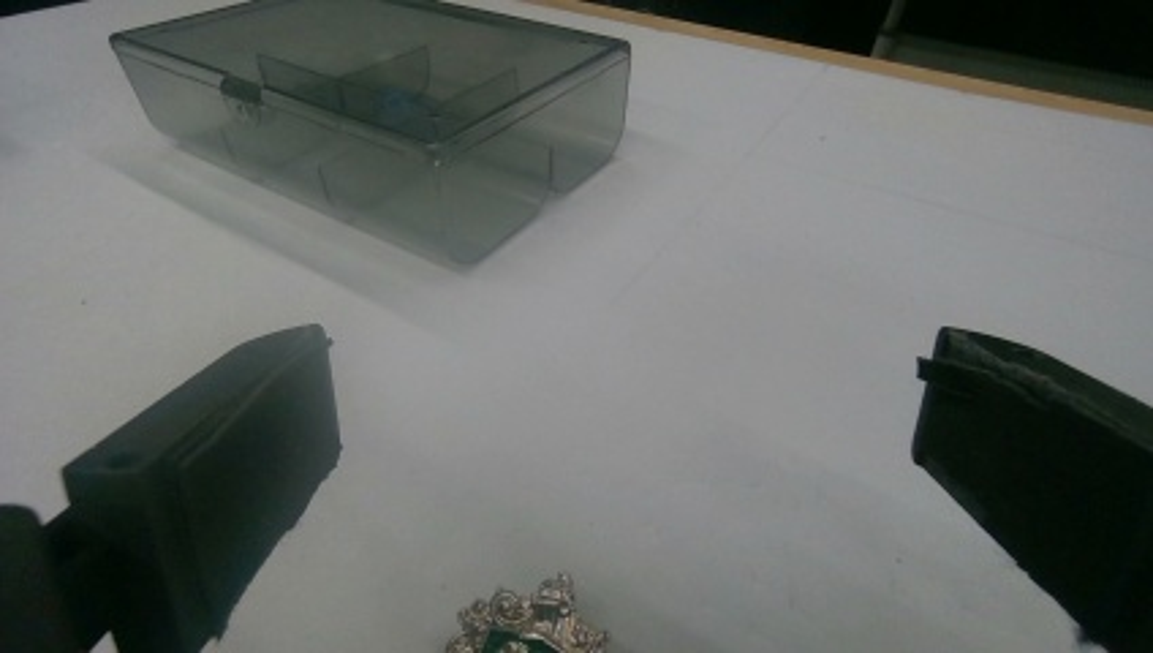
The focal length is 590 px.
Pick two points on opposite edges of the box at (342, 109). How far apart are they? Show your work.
True size ~ 20.1 cm
Edge pixels: (123, 64), (602, 164)
Size in the image = sqrt((602 - 123)**2 + (164 - 64)**2) = 489 px
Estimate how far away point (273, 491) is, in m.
0.070
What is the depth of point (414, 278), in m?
0.205
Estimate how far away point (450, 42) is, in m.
0.280
